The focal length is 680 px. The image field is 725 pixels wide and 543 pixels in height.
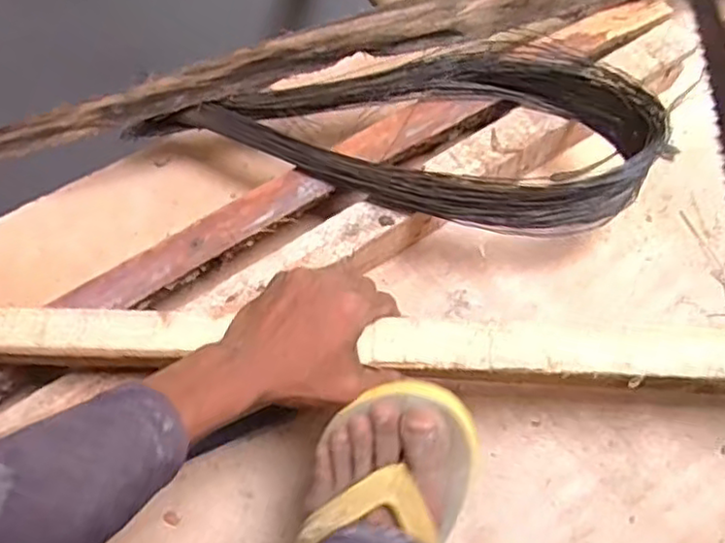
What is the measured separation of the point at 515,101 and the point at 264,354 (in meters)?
0.33

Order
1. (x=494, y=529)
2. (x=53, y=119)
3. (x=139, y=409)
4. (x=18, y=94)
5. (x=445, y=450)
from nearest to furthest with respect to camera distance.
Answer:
1. (x=139, y=409)
2. (x=445, y=450)
3. (x=494, y=529)
4. (x=53, y=119)
5. (x=18, y=94)

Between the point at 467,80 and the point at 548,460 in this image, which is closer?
the point at 548,460

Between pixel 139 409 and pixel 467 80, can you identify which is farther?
pixel 467 80

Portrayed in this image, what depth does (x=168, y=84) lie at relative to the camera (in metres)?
0.55

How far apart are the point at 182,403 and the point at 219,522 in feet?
0.62

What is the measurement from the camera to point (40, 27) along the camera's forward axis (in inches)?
33.83

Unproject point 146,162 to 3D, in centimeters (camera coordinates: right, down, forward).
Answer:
(-19.9, -10.0, 62.4)

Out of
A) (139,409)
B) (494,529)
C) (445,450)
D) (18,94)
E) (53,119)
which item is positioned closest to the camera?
(139,409)

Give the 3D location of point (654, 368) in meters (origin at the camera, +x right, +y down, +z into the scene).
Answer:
(0.187, 0.062, 0.434)

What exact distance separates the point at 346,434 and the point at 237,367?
0.245 ft

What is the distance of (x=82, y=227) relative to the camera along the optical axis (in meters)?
0.59

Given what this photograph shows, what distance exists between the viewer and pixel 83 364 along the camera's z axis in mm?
451

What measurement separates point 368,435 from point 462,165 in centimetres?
26.2

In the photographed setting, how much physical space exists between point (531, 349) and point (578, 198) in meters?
0.13

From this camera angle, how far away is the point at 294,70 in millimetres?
578

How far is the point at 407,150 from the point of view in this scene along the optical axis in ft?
1.86

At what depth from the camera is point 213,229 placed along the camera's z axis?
534mm

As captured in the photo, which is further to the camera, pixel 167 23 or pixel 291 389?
pixel 167 23

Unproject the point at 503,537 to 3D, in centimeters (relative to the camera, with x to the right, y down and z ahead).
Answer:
(10.2, 19.3, 49.3)

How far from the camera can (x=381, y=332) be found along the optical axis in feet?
1.46

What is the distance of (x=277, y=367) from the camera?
395 mm

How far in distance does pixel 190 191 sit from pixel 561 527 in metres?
0.41
